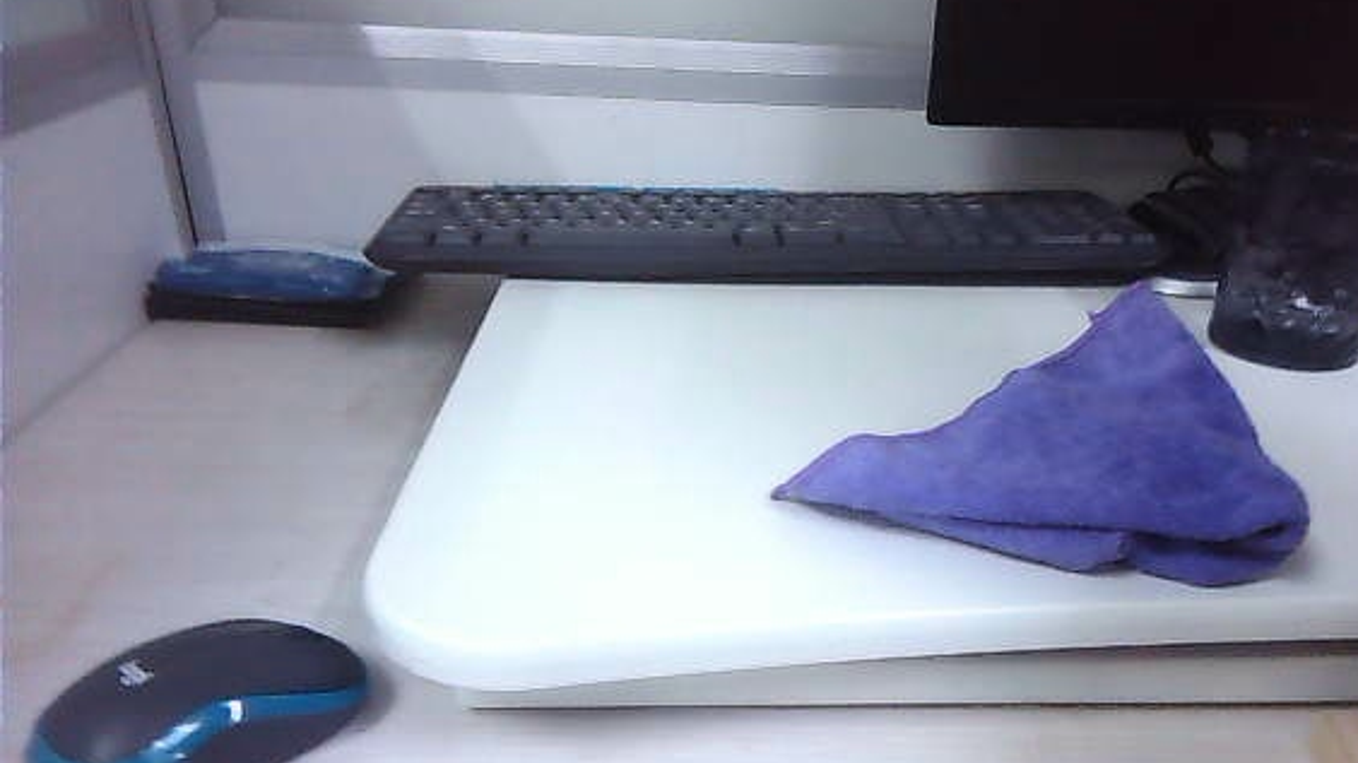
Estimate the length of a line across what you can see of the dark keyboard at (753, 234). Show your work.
Physical span ≈ 43.7 cm
Edges: (379, 231), (1154, 238)
Apparent span = √((1154 − 379)² + (238 − 231)²) = 775 px
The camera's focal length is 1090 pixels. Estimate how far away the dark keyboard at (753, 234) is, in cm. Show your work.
Depth = focal length × physical span ÷ apparent span = 1090 × 43.7 ÷ 775 = 61.5 cm
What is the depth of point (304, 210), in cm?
72.1
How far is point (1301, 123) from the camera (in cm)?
62.2
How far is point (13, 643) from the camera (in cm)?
39.5
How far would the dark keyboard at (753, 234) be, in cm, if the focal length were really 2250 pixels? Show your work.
Depth = focal length × physical span ÷ apparent span = 2250 × 43.7 ÷ 775 = 126.9 cm
